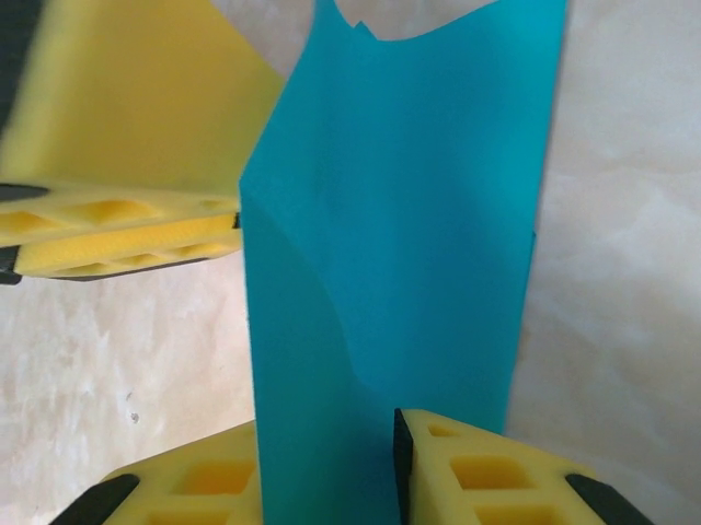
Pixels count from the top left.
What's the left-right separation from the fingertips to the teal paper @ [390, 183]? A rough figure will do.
10 mm right
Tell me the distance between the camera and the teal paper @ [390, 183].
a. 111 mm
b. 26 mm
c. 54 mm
a
